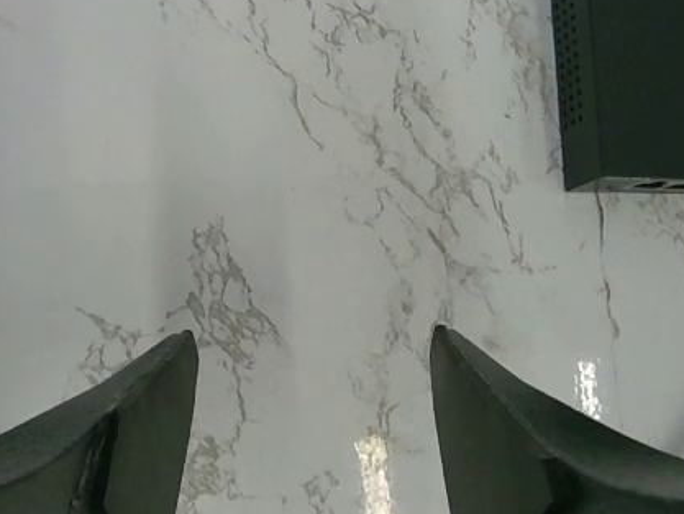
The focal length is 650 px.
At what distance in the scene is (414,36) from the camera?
251 mm

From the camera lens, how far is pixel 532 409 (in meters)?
0.097

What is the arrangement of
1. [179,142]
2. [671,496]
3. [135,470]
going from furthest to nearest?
[179,142] → [135,470] → [671,496]

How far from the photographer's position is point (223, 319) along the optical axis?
8.72 inches

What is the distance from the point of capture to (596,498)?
6.3cm

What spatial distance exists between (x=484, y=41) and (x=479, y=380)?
0.602 feet

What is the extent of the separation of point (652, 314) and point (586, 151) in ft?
0.237

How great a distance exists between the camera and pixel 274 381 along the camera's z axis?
22.3 centimetres

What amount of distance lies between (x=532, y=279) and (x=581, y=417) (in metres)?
0.158

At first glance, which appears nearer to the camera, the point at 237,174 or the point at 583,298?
the point at 237,174

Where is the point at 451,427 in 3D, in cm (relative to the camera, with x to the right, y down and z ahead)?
(2.2, 3.4, 12.8)

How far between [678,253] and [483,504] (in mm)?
200

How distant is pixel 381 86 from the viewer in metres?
0.245

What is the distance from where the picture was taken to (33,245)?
8.28 inches

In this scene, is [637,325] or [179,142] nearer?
[179,142]

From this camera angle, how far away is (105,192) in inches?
8.57

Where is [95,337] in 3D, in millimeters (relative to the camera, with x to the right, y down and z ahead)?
(-82, 27, 211)

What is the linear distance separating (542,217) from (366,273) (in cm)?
7.4

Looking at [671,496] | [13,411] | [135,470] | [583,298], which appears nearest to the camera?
[671,496]

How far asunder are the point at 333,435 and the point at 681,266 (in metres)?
0.157

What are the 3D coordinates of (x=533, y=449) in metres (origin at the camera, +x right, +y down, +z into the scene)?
(0.025, 0.025, 0.083)

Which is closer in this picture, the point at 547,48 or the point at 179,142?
the point at 179,142

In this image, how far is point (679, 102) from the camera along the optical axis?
244mm
